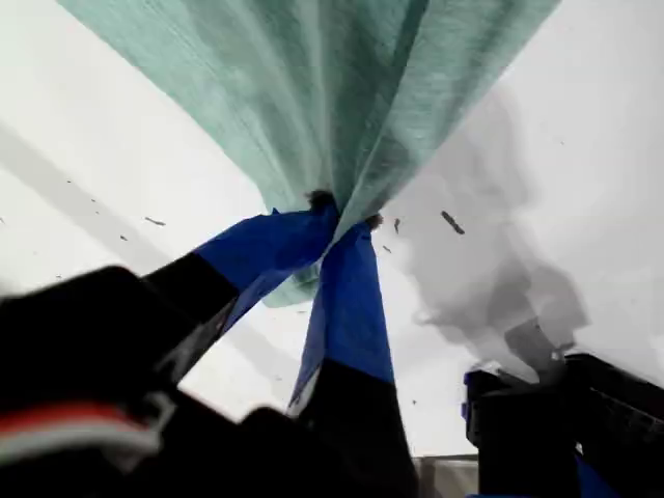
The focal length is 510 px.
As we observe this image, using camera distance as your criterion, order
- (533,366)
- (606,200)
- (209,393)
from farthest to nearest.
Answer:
1. (209,393)
2. (533,366)
3. (606,200)

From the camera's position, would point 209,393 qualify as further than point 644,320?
Yes

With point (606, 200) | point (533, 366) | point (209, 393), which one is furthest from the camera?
point (209, 393)

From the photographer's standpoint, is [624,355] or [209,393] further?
[209,393]

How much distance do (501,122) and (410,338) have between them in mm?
150

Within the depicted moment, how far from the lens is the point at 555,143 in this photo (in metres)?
0.185

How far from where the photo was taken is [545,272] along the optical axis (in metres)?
0.232

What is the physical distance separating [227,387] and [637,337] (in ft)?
0.955

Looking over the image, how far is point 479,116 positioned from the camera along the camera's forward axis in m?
0.185

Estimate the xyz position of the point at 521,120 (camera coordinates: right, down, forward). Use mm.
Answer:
(68, -46, 182)

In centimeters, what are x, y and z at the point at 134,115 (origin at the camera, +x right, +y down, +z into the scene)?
(-8.7, -6.0, 22.8)

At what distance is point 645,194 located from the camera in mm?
189

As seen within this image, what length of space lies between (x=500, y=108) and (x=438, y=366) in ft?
0.582

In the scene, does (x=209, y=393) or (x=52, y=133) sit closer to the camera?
(x=52, y=133)

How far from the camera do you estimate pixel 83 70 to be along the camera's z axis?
216mm

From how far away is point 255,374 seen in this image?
381 mm

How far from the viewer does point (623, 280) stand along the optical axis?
0.221m

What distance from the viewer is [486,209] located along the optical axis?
0.704ft

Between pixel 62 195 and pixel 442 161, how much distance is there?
20.8 centimetres

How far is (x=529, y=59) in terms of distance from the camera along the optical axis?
16.5cm

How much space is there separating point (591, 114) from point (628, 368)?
0.148 metres

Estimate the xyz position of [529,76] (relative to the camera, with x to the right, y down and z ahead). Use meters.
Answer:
(0.066, -0.057, 0.169)

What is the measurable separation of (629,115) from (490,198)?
2.24 inches
